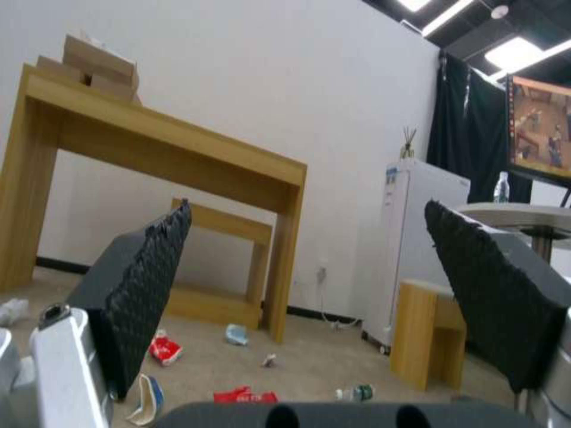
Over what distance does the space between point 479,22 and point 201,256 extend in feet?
18.381

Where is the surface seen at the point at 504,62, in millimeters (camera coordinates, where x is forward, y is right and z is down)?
(4991, 3816, -1968)

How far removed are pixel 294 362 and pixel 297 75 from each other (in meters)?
1.622

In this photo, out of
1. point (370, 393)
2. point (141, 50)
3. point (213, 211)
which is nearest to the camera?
point (370, 393)

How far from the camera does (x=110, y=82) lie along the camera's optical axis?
1.338 m

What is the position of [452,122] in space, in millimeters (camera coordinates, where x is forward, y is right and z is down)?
(2728, 1589, -645)

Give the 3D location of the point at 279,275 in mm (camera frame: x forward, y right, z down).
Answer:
(1674, -38, 276)

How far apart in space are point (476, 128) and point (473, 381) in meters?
1.892

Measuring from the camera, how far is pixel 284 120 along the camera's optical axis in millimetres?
2236

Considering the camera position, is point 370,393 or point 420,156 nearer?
point 370,393

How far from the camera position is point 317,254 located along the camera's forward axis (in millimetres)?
2324

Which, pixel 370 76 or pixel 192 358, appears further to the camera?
pixel 370 76

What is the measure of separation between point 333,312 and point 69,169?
2.018 m

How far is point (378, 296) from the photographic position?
6.565ft

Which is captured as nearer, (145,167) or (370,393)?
(370,393)

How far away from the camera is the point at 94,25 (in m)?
1.828

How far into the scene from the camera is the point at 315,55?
231.2 cm

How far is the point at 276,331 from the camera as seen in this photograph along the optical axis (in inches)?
61.84

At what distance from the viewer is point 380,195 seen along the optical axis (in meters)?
2.514

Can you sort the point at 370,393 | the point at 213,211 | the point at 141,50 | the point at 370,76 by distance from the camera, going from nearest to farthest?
1. the point at 370,393
2. the point at 213,211
3. the point at 141,50
4. the point at 370,76

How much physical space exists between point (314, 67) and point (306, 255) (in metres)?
1.133

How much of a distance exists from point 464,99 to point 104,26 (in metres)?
3.049

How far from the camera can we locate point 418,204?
192.0 cm
